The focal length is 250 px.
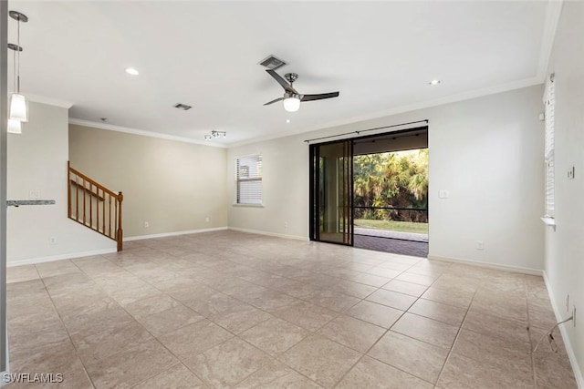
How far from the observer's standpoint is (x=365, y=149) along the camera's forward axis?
772cm

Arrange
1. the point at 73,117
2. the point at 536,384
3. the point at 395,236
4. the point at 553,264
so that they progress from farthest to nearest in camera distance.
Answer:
the point at 395,236 → the point at 73,117 → the point at 553,264 → the point at 536,384

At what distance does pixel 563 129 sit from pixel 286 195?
497 centimetres

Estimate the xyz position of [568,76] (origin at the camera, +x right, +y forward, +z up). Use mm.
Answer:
(2007, 1832, 853)

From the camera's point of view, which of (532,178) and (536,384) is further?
(532,178)

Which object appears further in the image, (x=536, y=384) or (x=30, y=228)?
(x=30, y=228)

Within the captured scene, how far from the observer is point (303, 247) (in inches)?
207

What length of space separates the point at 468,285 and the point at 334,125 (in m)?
3.80

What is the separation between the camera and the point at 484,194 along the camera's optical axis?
3756mm

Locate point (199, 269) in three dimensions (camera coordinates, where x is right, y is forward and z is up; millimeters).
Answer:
(-1374, 3750, -1110)

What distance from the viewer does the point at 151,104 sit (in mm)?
4359

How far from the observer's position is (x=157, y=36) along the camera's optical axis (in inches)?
97.9

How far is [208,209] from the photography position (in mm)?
7590

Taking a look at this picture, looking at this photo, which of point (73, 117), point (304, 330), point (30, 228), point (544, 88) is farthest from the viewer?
point (73, 117)

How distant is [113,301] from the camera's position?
2.61 meters

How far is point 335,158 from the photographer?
18.8ft

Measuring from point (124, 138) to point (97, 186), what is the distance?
1.67m

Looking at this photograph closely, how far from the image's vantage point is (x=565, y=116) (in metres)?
1.95

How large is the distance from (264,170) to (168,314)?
497cm

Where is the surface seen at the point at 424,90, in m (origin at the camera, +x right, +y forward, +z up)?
(2.00, 3.82, 1.57)

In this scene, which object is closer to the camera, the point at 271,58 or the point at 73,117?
the point at 271,58

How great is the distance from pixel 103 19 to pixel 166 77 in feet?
3.70

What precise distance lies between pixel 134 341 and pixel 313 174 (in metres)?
4.63
